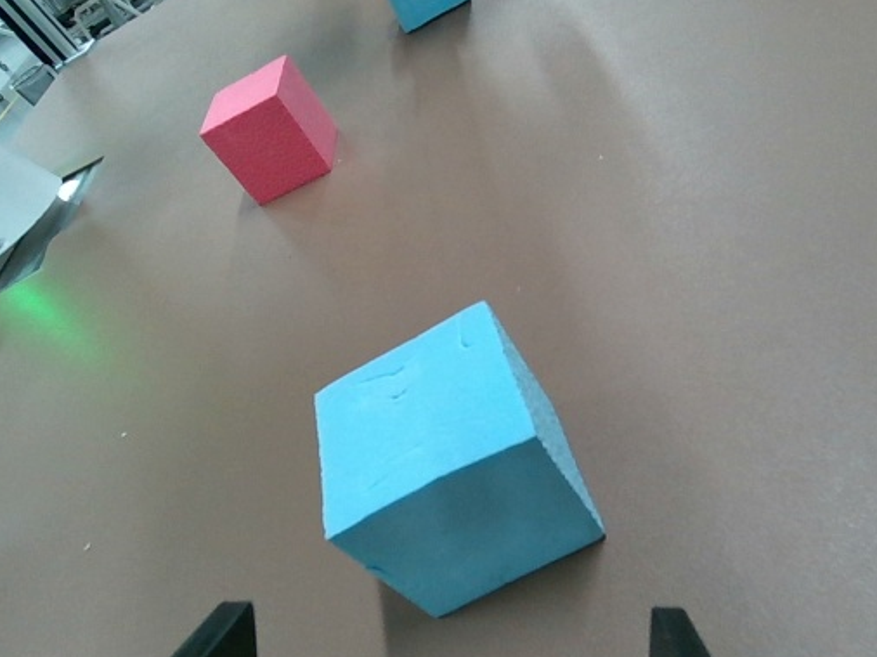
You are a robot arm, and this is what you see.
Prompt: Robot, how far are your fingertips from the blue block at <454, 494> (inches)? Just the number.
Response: 1.2

